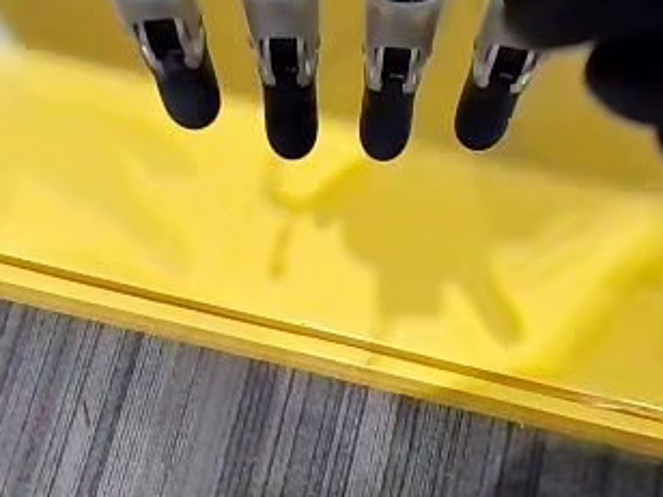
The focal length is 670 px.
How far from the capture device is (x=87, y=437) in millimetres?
564

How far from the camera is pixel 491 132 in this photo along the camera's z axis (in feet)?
0.67

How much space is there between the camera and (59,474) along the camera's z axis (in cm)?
55.6

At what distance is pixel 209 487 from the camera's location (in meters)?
0.55

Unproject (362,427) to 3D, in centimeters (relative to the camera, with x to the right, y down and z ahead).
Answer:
(2.7, 15.7, 56.4)

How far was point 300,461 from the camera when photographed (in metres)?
0.56

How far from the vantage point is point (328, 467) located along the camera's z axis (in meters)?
0.56

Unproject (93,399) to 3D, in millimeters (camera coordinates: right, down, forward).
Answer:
(-216, 135, 573)

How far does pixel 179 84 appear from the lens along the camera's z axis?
4.99 inches

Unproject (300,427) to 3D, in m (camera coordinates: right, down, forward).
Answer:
(-0.028, 0.158, 0.565)

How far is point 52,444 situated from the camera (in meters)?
0.56

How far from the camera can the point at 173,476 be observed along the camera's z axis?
0.56m
